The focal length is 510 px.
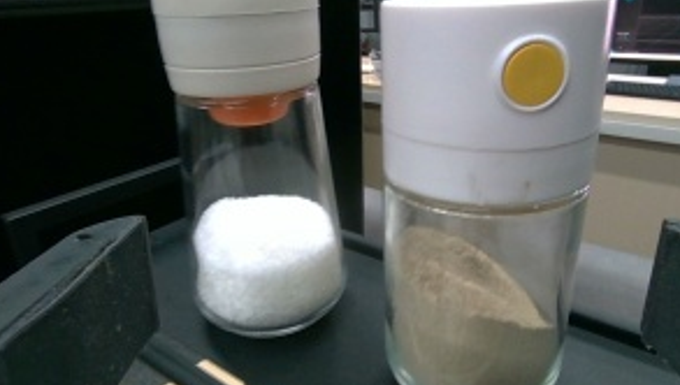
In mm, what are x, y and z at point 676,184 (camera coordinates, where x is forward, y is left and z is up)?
(1340, -911, 22)

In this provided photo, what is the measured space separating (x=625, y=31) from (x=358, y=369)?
2.153m

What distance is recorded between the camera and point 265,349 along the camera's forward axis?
21.7 cm

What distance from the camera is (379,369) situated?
204 mm

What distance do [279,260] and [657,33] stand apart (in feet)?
7.060

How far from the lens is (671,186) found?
1.351 metres

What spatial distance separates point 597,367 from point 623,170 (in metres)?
1.412

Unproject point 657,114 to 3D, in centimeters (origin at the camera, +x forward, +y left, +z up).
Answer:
(136.3, -87.3, 21.3)

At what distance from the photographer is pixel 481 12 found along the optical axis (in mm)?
126

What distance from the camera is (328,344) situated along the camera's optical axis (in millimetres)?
219

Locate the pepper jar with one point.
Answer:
[481,207]

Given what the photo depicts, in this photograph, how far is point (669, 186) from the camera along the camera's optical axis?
53.29 inches

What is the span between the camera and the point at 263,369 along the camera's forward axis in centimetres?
20.5

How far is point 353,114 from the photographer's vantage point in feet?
3.687
